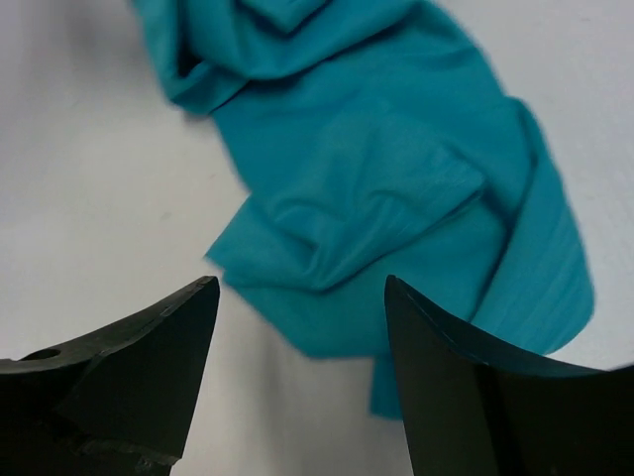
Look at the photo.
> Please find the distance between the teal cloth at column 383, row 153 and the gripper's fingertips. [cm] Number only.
10.0
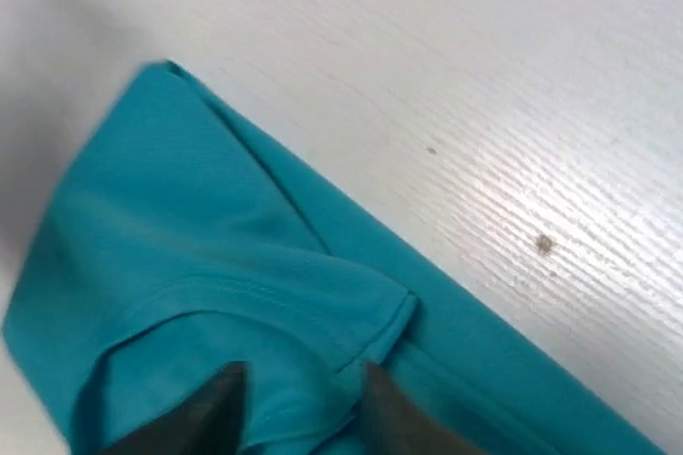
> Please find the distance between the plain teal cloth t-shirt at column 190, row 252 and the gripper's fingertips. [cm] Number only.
9.6
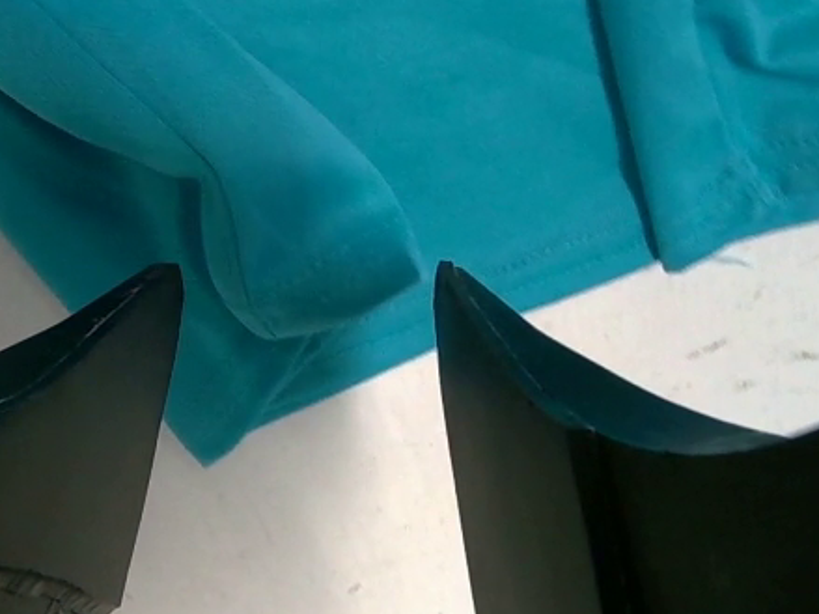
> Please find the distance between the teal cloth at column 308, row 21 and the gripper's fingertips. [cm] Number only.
6.5
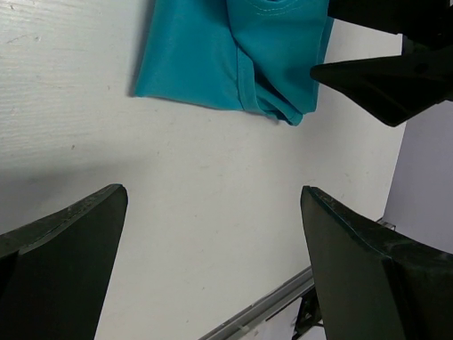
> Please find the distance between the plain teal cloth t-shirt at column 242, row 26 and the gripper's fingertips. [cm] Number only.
15.5
